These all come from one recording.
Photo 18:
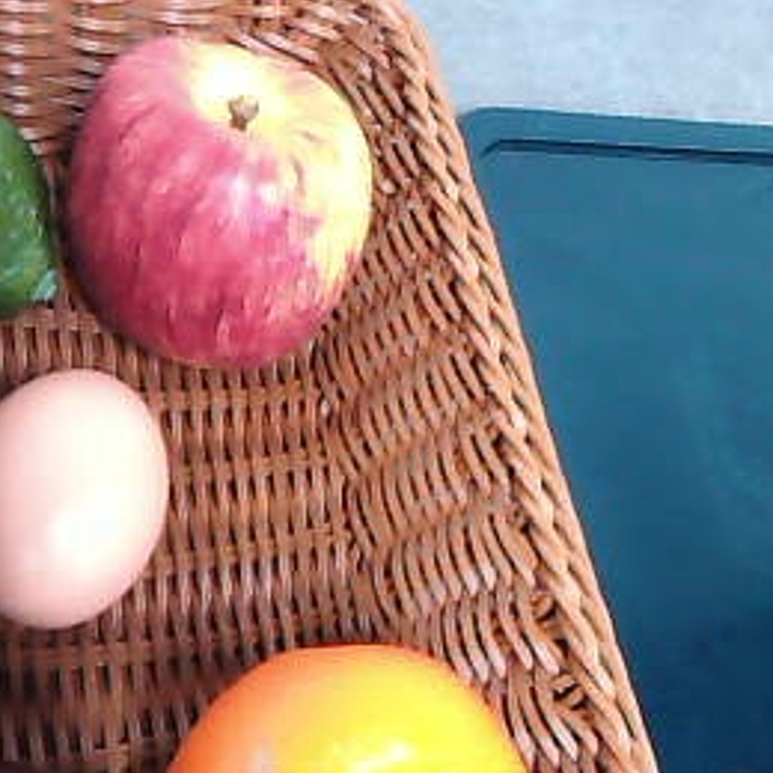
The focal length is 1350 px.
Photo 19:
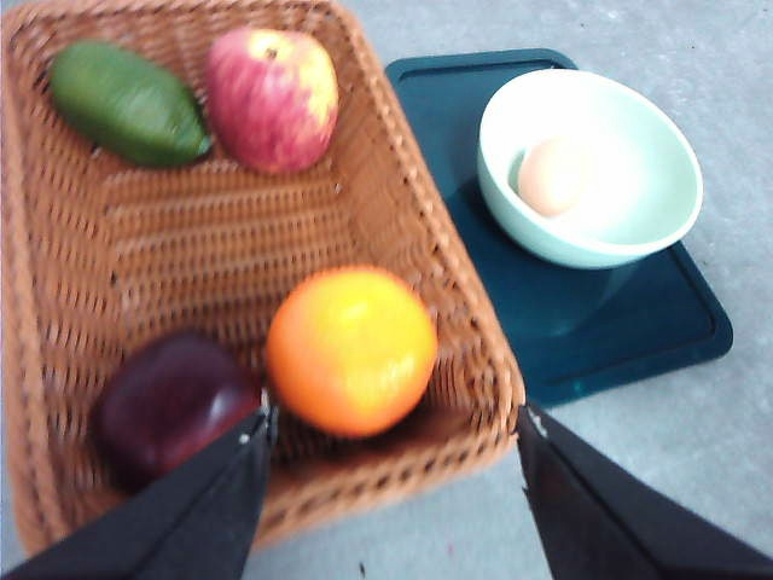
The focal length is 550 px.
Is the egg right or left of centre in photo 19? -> right
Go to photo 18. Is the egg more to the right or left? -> left
